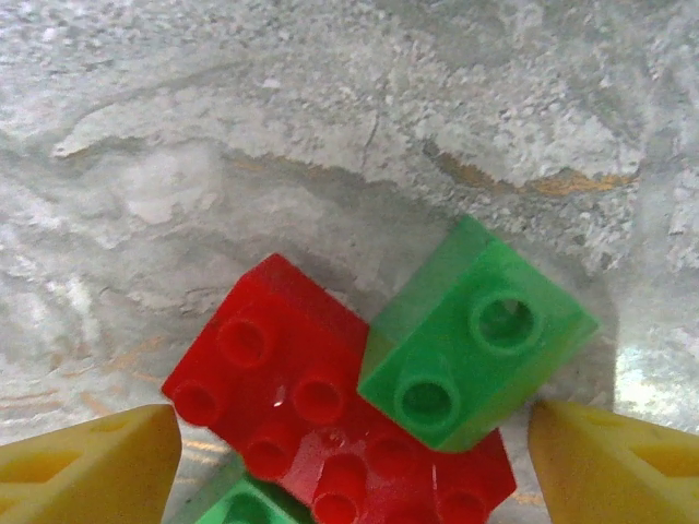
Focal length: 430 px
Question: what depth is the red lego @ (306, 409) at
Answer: 7.4cm

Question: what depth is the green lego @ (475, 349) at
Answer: 6.2cm

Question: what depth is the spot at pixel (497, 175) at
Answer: 8.3cm

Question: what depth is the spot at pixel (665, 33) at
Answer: 7.4cm

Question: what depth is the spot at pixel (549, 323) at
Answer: 6.2cm

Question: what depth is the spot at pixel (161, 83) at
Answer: 8.7cm

